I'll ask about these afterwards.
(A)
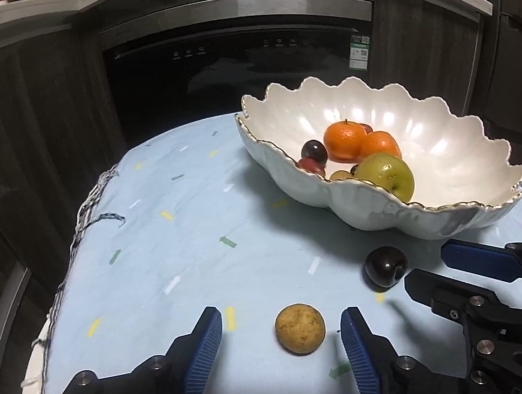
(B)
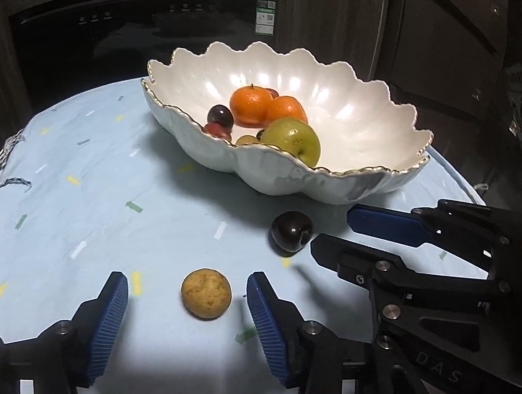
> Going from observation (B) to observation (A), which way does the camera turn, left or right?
Left
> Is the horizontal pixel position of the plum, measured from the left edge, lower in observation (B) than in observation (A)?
Yes
